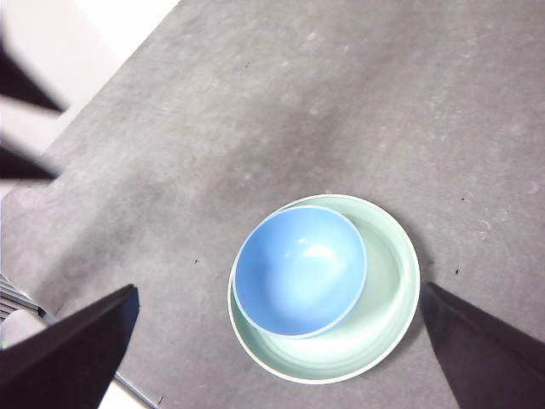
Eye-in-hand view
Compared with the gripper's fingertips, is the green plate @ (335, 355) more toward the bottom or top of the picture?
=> The green plate @ (335, 355) is nearer the bottom of the picture than the gripper's fingertips.
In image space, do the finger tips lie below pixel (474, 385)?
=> No.
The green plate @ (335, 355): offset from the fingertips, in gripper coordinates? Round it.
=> Move the gripper 5 centimetres to the right, 20 centimetres down and 19 centimetres forward.
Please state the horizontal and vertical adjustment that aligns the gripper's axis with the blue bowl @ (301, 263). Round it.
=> The sideways and vertical offset from the gripper's axis to the blue bowl @ (301, 263) is 2 centimetres to the right and 15 centimetres down.
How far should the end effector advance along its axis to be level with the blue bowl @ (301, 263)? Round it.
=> 27 centimetres ahead.
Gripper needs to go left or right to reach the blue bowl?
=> From what I can see, right.
